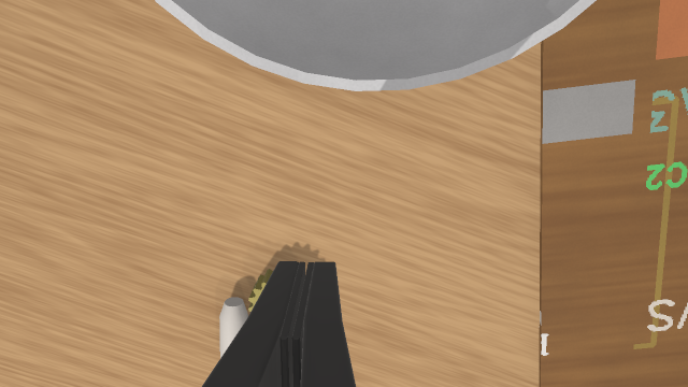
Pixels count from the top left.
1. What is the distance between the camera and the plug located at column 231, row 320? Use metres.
around 0.189 metres
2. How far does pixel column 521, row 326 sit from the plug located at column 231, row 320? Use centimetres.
around 13.2 centimetres
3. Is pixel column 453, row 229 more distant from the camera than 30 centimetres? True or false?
false
